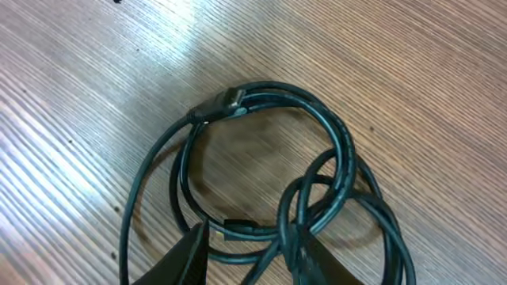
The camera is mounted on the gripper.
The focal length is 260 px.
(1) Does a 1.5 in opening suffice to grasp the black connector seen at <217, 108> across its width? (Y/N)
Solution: Y
